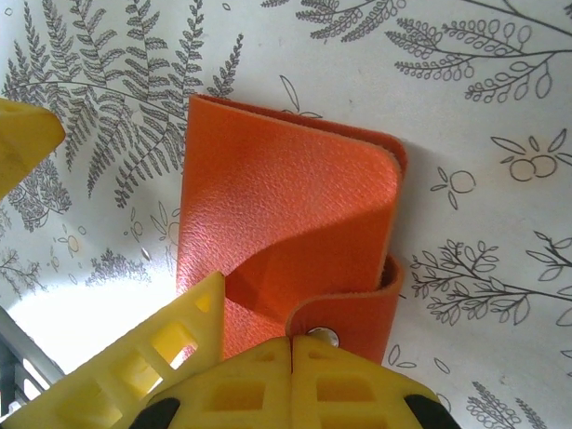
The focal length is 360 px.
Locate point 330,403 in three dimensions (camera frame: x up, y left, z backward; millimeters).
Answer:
(-32, -8, -61)

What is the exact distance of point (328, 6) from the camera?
0.316 feet

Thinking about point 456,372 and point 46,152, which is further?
point 46,152

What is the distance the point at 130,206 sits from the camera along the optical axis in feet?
0.519

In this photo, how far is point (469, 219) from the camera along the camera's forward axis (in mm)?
90

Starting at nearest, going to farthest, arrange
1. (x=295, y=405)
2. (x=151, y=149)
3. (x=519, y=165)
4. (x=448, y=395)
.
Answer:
1. (x=295, y=405)
2. (x=519, y=165)
3. (x=448, y=395)
4. (x=151, y=149)

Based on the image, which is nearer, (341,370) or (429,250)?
(341,370)

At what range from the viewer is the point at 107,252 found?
0.576 ft

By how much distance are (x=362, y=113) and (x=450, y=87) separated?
0.073 feet

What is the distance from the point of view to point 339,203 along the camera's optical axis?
92 millimetres

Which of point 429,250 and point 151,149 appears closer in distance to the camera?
point 429,250

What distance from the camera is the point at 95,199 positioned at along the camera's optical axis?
0.171 metres

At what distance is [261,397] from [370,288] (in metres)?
0.039

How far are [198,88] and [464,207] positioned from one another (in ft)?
0.302

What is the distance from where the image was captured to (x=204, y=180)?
119 millimetres

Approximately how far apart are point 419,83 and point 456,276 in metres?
0.050

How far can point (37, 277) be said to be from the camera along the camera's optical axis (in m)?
0.221

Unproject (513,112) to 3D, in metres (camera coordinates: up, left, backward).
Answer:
(0.023, -0.051, -0.081)

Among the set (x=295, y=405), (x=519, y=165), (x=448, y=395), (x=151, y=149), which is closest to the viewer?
(x=295, y=405)

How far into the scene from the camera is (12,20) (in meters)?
0.173

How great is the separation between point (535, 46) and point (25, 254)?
0.267 metres

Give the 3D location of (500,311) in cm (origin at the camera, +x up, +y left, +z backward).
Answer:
(-2.5, -5.5, -9.1)

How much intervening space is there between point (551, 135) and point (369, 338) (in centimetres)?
6.3
